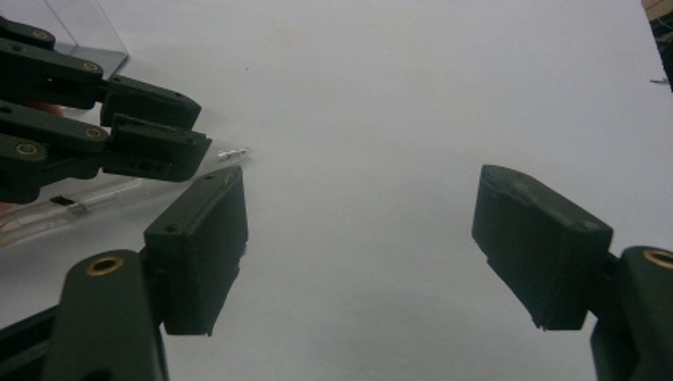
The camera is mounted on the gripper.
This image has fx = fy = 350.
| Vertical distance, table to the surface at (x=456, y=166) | 0.0 centimeters |
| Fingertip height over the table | 5.0 centimeters |
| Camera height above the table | 14.9 centimeters |
